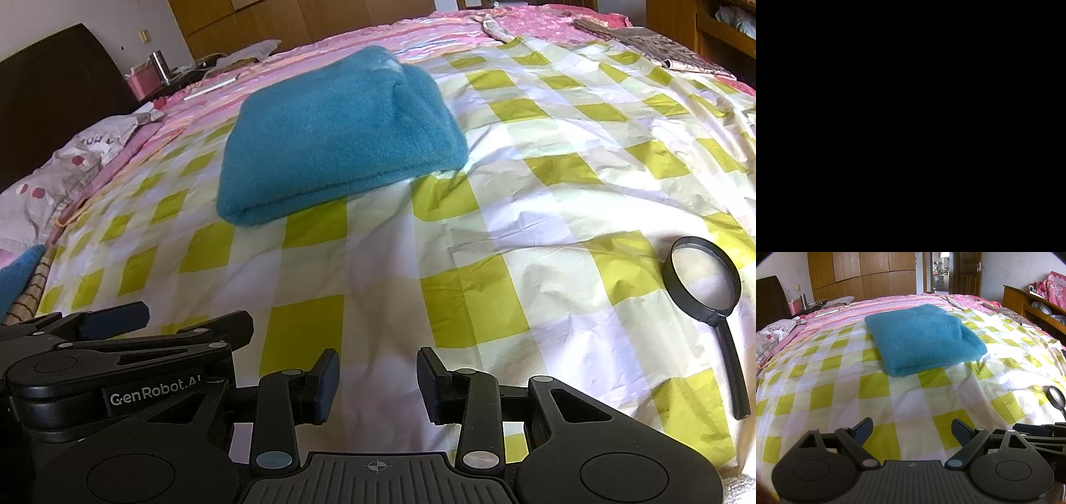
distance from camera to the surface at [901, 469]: 5.6 centimetres
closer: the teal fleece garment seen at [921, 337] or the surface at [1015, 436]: The surface at [1015, 436]
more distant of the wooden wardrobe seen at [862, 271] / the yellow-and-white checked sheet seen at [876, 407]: The wooden wardrobe
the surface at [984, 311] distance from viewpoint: 70.3 centimetres
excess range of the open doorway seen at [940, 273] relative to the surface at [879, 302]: 375.2 centimetres
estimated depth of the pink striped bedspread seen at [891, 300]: 87.3 centimetres
